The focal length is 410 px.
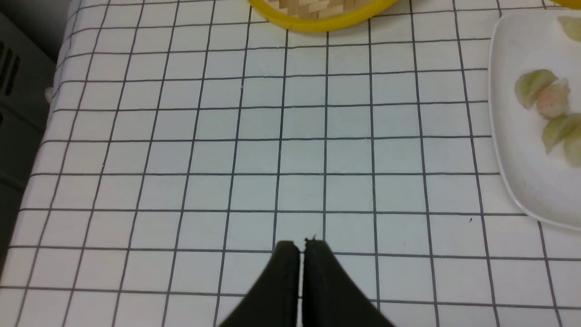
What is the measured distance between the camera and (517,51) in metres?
0.42

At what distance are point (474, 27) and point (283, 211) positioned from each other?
293mm

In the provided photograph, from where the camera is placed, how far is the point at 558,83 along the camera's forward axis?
401 mm

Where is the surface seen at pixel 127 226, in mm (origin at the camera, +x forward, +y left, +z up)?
(410, 164, -58)

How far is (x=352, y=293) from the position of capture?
0.282 ft

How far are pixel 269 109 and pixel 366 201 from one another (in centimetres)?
14.6

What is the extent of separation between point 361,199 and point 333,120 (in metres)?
0.09

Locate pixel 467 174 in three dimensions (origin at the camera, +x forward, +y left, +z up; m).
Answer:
(0.388, -0.165, -0.006)

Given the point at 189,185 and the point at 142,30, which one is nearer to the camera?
the point at 189,185

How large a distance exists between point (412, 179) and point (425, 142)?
0.04m

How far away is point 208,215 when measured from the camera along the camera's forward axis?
0.40 meters

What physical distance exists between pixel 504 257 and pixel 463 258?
0.03 meters

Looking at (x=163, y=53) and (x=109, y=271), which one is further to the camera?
(x=163, y=53)

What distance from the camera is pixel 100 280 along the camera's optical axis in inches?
15.38

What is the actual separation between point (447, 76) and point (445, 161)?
9.8cm

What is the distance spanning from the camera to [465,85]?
16.79 inches

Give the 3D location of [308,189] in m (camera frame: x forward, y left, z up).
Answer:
(0.402, -0.016, -0.020)

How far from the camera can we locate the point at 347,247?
0.37 meters

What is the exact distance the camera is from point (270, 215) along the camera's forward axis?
0.40 metres

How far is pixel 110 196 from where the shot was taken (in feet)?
1.40
